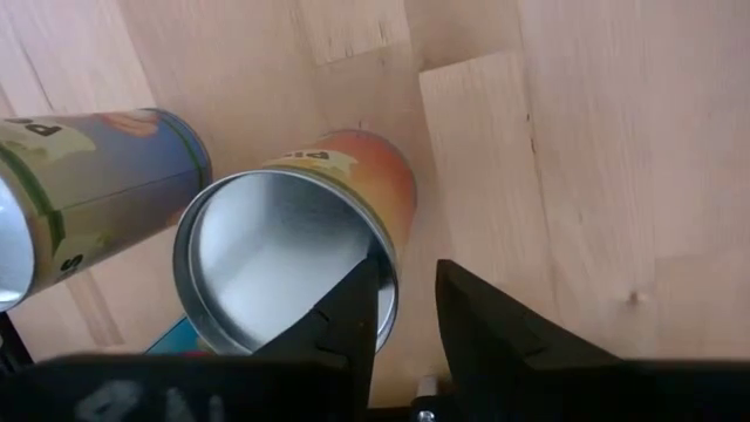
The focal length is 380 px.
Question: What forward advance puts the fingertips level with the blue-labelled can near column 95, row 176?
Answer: Something like 4.3 cm.

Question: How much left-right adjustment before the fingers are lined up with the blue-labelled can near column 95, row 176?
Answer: Best guess: 11.8 cm left.

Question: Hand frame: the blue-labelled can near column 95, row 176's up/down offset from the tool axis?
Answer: 1.7 cm up in the tool frame.

